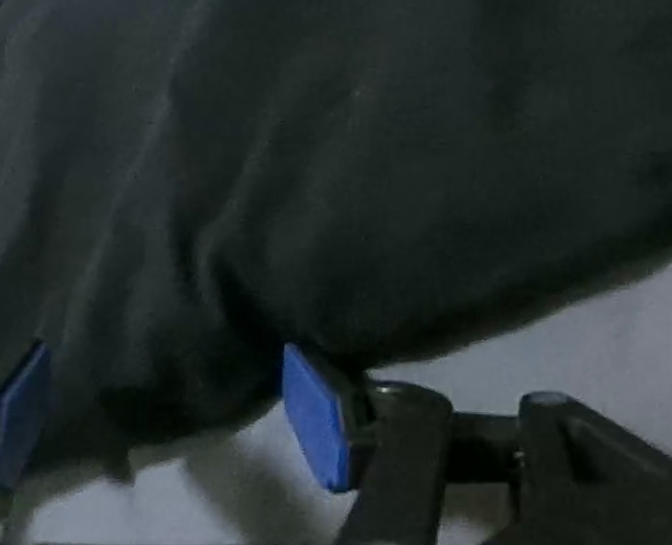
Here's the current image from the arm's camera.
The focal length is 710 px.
[request] Depth to point (186, 86), please. Give it in centimetres.
[reply] 17.9
[request] Camera distance of point (543, 460) (centimetres)?
[reply] 8.1
[request] Please give distance of point (415, 320) from point (186, 86). Give it in centimetres.
[reply] 8.6
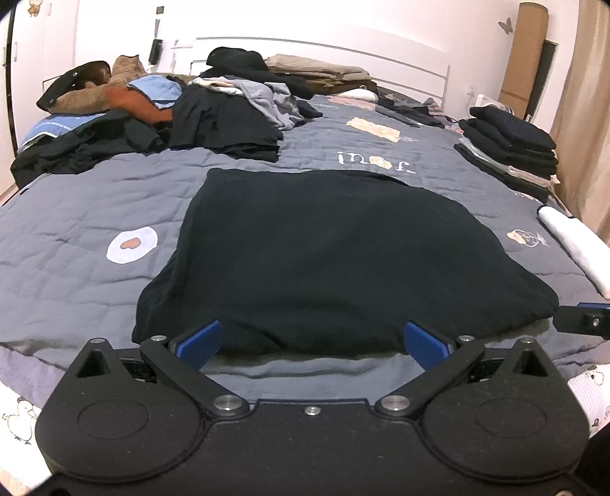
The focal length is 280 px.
[request] Depth to point (335, 353), please. Give it in centimetres.
[reply] 23.8
[request] Camera distance of point (546, 148) (centimetres)?
[reply] 66.1
[request] Please give distance of point (500, 143) from point (495, 240). Give it in centimetres.
[reply] 55.4
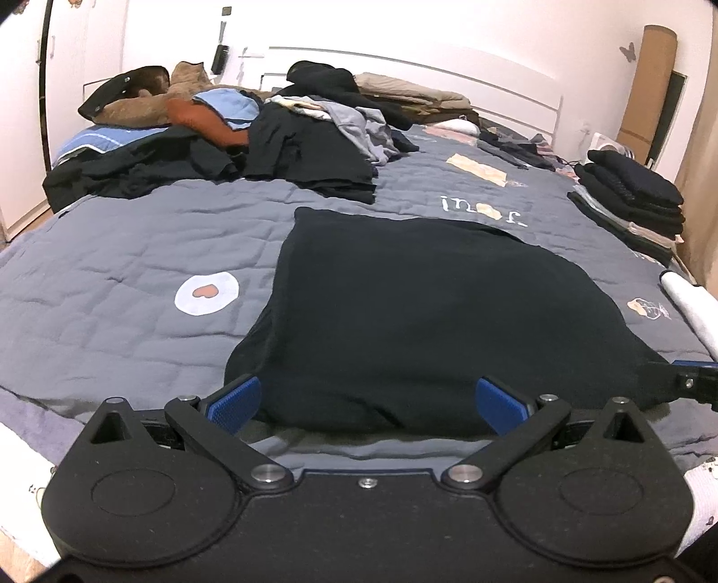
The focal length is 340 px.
[request] Depth to point (400, 32), please. Give it in centimetres.
[reply] 140.9
[request] Camera distance of point (584, 142) (centimetres)?
[reply] 170.4
[request] Please give distance of point (199, 441) from point (584, 142). Give it in centimetres.
[reply] 242.9
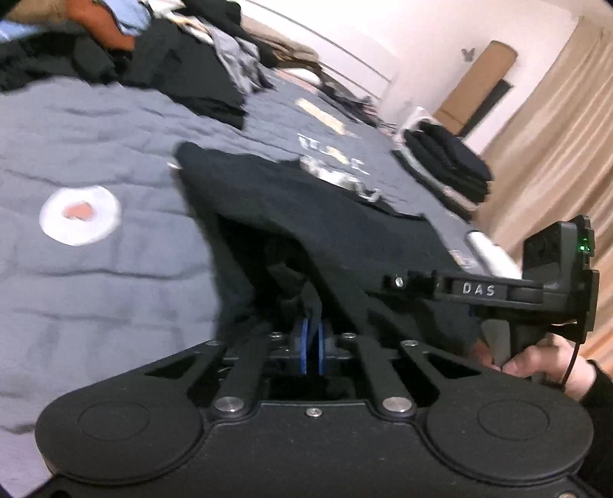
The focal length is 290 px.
[request] Depth to point (82, 244), please. Give it in centimetres.
[reply] 15.4
[request] Camera distance of point (191, 86) (centimetres)?
[reply] 40.9
[request] Please give distance of point (464, 56) from point (215, 15). Give it in centimetres.
[reply] 224.9
